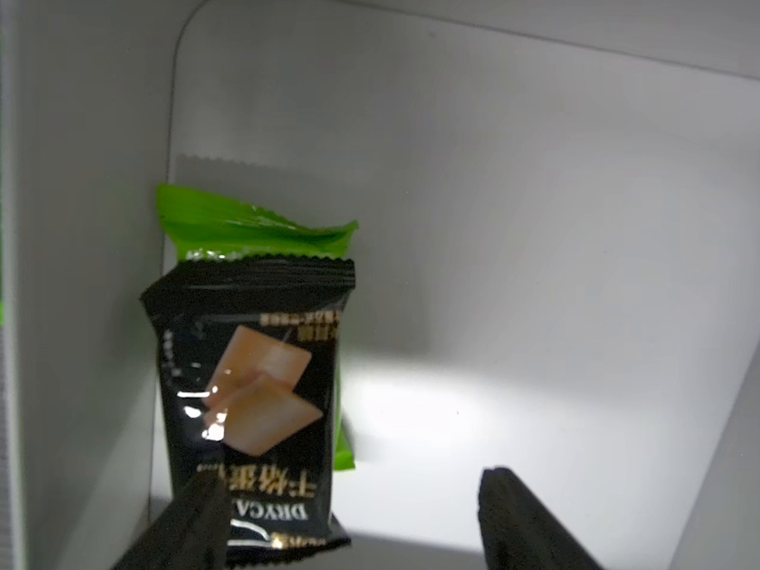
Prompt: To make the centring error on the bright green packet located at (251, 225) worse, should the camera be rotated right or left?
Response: right

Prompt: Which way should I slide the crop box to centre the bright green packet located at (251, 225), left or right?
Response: left

